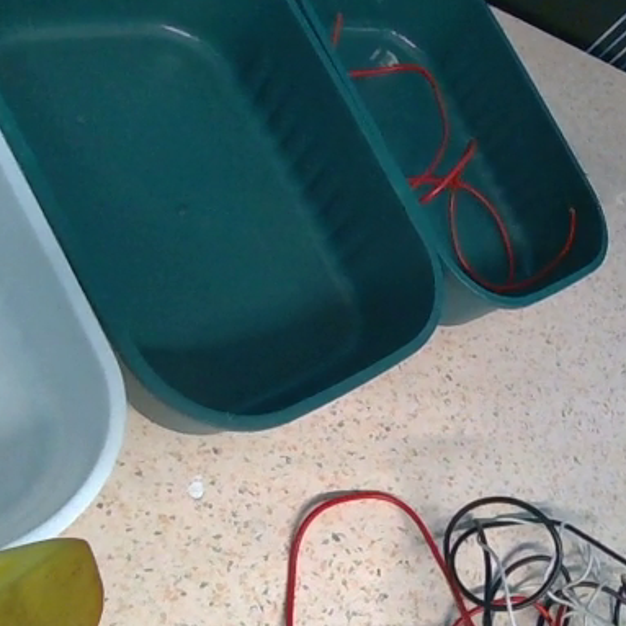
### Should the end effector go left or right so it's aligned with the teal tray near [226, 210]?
Left.

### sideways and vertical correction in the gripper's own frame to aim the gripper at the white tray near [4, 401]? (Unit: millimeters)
164 mm left, 62 mm down.

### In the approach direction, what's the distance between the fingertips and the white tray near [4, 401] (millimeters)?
143 mm.

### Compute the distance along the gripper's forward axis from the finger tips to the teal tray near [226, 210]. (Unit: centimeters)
26.5 cm.

